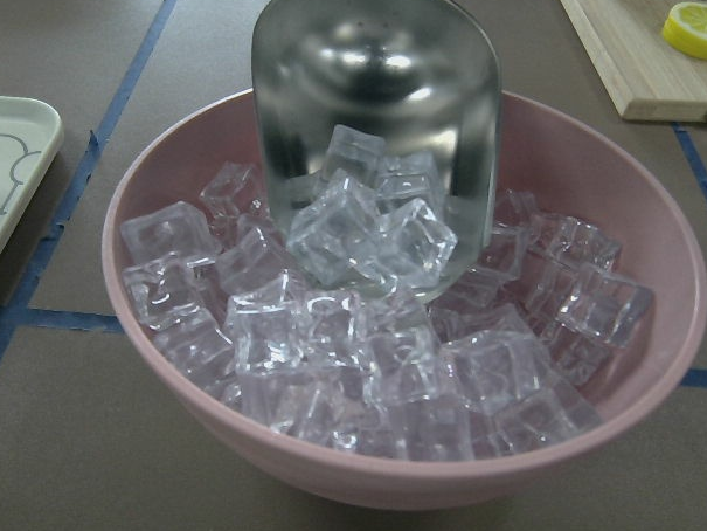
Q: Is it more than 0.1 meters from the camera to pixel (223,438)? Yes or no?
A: yes
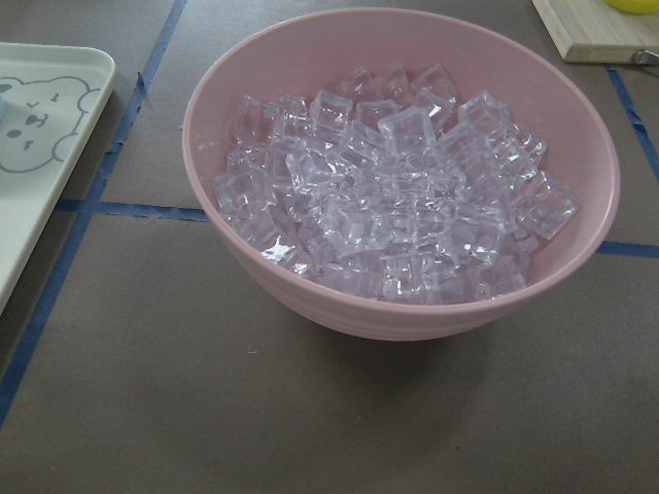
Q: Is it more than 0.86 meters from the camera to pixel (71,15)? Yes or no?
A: no
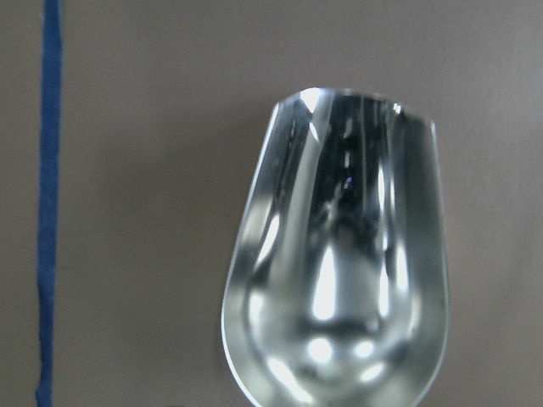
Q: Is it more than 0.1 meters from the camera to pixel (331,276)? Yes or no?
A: yes
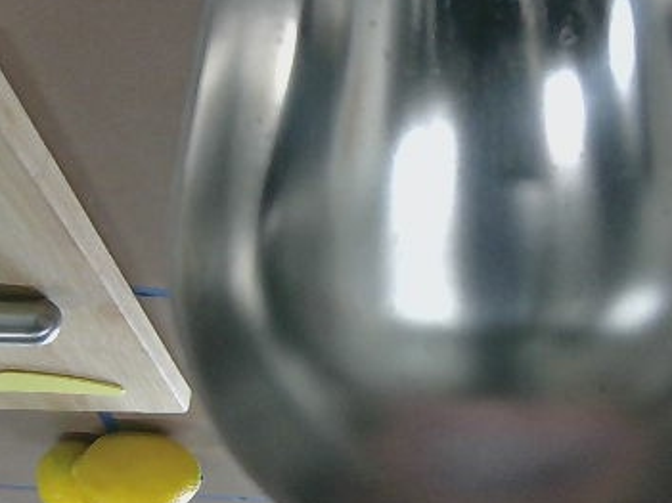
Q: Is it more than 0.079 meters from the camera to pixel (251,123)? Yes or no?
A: yes
